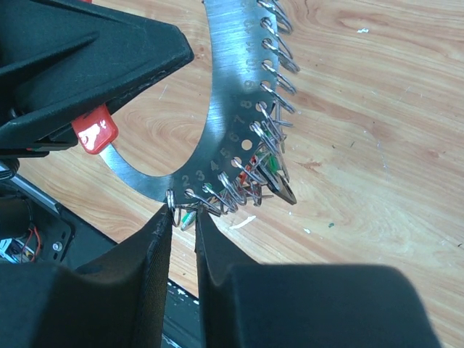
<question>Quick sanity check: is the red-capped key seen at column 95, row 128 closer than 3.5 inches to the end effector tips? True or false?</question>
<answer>true</answer>
